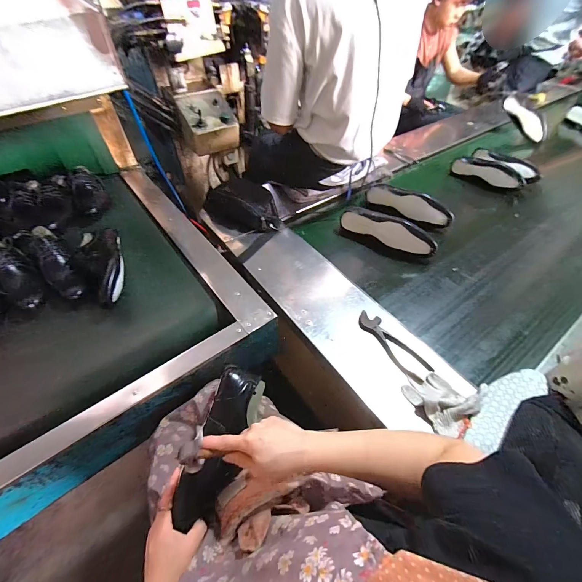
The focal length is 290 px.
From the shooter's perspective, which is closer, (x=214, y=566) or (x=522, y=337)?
(x=214, y=566)

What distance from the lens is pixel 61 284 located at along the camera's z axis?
77.8 cm

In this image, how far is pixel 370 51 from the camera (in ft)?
2.381

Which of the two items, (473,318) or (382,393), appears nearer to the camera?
(382,393)

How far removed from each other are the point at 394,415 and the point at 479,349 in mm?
285

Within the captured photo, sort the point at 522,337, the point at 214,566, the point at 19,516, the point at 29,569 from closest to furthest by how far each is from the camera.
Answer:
1. the point at 214,566
2. the point at 19,516
3. the point at 522,337
4. the point at 29,569

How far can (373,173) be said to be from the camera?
114.2 centimetres

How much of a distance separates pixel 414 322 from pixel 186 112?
1343 mm

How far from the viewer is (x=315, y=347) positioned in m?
0.664

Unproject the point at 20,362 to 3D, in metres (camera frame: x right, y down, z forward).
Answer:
(-0.710, 0.186, 0.757)

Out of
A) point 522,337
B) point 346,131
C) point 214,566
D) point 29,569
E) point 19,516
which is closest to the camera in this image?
point 214,566

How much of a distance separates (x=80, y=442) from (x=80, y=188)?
85.9 cm

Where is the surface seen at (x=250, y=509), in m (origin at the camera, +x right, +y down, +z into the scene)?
(-0.064, 0.346, 0.457)

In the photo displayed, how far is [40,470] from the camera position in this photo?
20.59 inches

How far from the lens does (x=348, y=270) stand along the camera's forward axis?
0.871 metres

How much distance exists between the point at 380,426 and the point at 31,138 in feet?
4.710

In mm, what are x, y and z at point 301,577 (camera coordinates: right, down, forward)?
(9, 249, 251)

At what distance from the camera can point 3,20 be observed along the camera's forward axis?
564 millimetres

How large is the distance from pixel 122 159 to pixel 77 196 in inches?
11.71

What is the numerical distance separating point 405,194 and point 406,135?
1.447 m

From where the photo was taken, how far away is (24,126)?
0.974m

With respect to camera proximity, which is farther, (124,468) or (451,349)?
(124,468)

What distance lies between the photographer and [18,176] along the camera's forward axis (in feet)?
3.667
